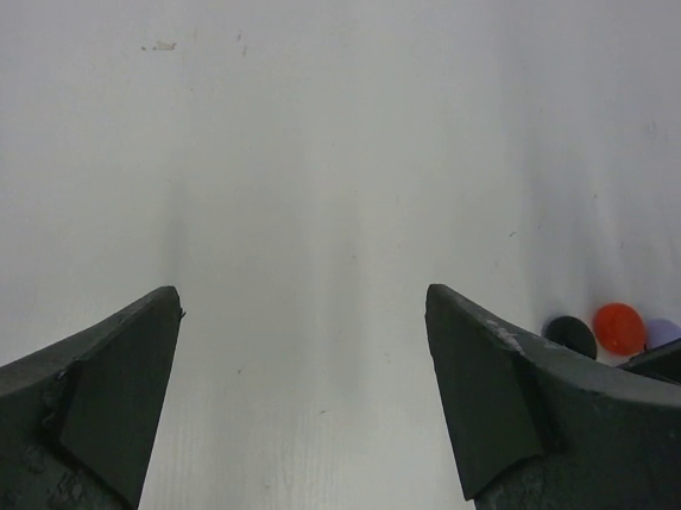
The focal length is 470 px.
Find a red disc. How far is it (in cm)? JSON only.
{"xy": [618, 325], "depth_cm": 42.2}
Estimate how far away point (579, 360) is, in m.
0.087
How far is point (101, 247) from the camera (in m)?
0.322
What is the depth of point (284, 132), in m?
0.392
